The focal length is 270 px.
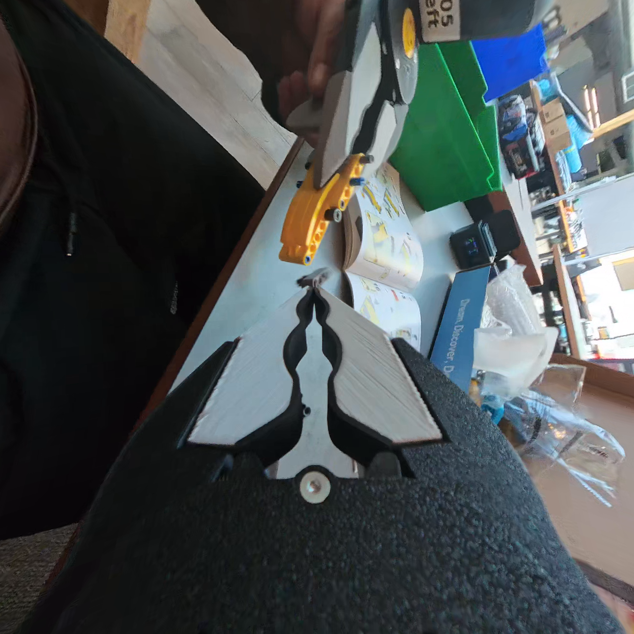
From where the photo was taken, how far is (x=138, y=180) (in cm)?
26.6

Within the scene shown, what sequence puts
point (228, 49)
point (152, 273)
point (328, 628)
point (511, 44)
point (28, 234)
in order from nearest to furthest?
point (328, 628), point (28, 234), point (152, 273), point (511, 44), point (228, 49)

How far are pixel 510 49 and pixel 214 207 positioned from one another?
1.940 feet

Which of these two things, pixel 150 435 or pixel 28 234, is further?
pixel 28 234

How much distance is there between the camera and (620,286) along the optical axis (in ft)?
12.06

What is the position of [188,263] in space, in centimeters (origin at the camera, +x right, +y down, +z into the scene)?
(-16.6, -6.9, 34.2)

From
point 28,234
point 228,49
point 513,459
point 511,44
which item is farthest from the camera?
point 228,49

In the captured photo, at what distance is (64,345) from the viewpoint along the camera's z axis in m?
0.18

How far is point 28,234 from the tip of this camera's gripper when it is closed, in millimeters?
200

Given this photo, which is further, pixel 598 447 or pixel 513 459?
pixel 598 447

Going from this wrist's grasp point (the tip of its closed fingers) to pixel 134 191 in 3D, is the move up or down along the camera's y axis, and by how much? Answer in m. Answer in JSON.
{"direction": "up", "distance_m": 0.111}

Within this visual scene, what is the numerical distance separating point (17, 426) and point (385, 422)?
21.2 centimetres

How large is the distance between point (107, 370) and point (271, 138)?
1.29 metres

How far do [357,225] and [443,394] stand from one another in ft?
0.70

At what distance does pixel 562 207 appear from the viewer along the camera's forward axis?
10.105ft

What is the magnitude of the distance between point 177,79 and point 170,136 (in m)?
0.94

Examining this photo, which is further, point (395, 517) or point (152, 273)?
point (152, 273)

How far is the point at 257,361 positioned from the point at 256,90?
1497mm

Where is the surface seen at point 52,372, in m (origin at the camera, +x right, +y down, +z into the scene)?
(-0.168, 0.036, 0.169)

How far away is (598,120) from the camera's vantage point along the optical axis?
13.946 ft

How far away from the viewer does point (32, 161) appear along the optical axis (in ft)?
0.64

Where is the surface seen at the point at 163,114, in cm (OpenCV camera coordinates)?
(-16.5, -21.8, 28.6)

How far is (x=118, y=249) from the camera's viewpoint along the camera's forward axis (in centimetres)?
23.8

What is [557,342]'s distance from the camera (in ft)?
5.39

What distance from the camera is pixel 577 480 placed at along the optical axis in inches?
14.88

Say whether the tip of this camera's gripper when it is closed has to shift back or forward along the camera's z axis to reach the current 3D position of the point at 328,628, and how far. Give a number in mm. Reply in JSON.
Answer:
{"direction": "back", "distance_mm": 116}

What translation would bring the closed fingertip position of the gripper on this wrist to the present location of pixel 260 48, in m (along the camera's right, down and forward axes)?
(-0.047, -0.210, 0.070)
